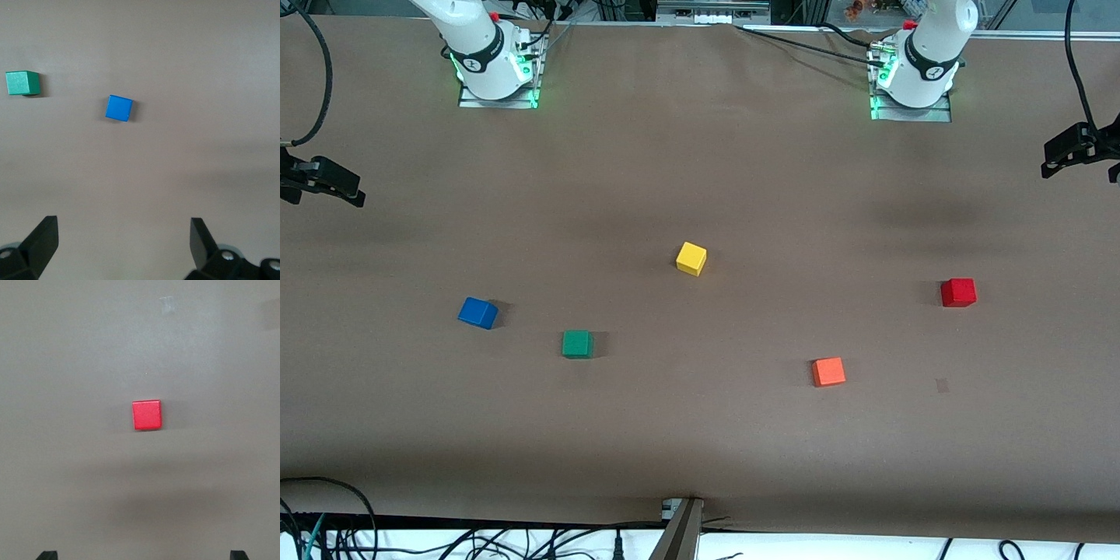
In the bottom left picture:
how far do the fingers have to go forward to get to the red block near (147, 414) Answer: 35.6cm
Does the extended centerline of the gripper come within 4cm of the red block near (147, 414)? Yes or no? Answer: no
